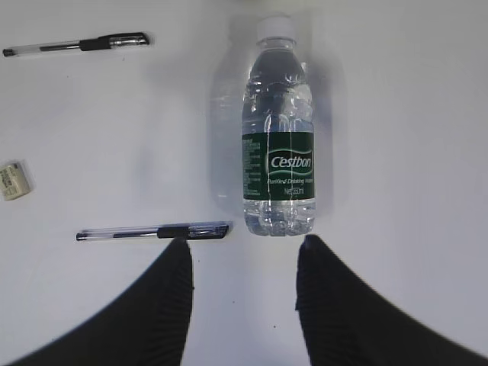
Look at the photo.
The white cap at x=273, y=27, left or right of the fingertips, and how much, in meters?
Right: 0.030m
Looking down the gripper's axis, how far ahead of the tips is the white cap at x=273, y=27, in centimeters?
22.2cm
